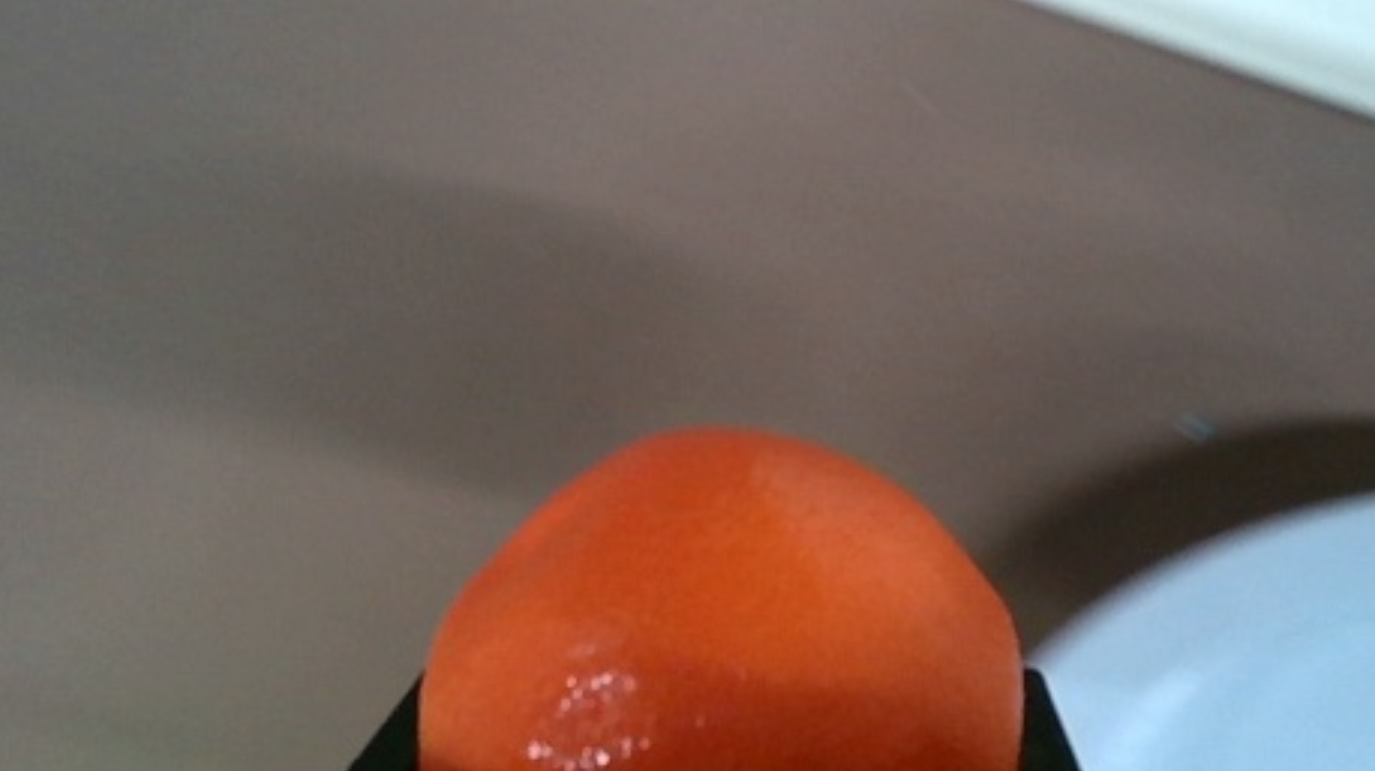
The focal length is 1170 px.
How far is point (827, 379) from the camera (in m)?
0.266
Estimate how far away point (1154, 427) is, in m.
0.266
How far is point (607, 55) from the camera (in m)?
0.239
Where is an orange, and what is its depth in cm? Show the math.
Position in the image: (722, 694)
Edge pixels: (421, 726), (1019, 726)
Span in the image = 1019 − 421 = 598 px
Actual span ≈ 6.7 cm
Distance from the camera = focal length × actual span ÷ span in the image = 1170 × 6.7 ÷ 598 = 13.1 cm
